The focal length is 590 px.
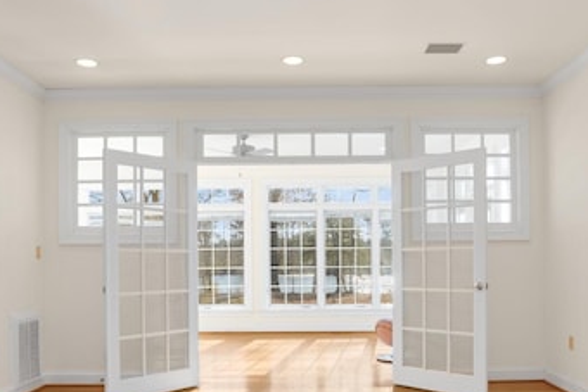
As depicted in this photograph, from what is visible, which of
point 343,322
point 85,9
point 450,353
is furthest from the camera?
point 343,322

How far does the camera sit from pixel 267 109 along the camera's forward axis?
5582 millimetres

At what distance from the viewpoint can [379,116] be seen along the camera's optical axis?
5537 mm

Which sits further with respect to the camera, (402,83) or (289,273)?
(289,273)

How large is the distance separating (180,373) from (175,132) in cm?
222

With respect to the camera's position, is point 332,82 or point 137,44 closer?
point 137,44

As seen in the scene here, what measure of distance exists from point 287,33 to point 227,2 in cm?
60

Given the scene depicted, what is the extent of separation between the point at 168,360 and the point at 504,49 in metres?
3.73

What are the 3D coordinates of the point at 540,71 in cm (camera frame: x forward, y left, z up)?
(513, -212, 105)

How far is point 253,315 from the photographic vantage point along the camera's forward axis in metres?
9.12

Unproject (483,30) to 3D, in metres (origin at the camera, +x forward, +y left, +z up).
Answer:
(4.23, -1.33, 1.15)

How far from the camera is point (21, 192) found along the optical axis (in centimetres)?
514

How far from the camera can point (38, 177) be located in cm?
548

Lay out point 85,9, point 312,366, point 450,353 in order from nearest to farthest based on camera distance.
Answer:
point 85,9 → point 450,353 → point 312,366

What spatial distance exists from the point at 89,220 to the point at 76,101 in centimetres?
111

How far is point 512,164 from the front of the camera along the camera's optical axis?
5506 millimetres

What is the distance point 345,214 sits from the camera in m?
9.39

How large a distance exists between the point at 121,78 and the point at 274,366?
3.24 metres

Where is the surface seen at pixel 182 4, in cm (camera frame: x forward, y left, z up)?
(385, 70, 119)

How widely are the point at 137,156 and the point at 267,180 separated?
454 cm

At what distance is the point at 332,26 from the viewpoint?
4153mm

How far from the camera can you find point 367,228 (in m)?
9.33

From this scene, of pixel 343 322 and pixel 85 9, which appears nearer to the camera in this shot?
pixel 85 9
